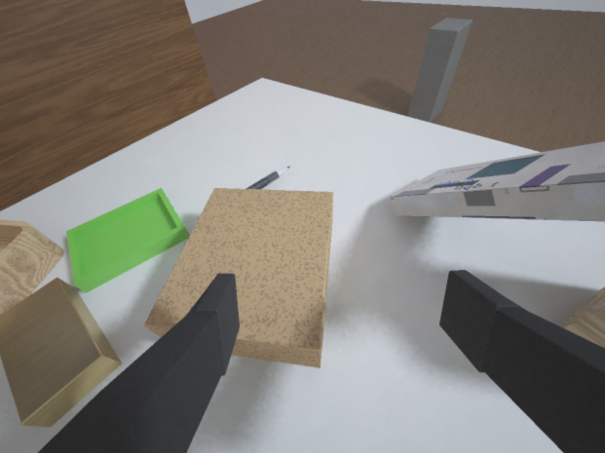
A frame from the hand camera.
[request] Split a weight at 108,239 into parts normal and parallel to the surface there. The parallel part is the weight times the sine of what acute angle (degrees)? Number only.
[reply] 0
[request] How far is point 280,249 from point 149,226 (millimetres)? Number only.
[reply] 154
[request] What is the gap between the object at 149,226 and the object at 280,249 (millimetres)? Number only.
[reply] 29
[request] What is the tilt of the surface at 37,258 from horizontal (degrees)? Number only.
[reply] 90
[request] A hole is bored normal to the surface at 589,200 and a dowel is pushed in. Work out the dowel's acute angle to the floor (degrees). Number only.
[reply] 0
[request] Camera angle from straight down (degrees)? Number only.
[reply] 41
